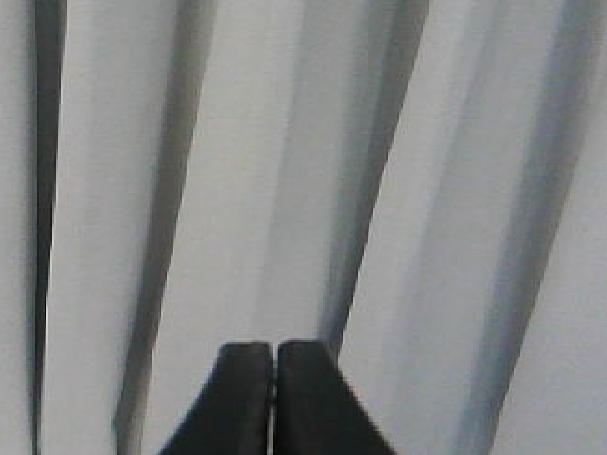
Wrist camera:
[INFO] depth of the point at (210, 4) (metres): 0.581
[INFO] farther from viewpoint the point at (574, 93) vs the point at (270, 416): point at (574, 93)
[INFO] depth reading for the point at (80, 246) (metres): 0.624
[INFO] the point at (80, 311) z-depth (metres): 0.646
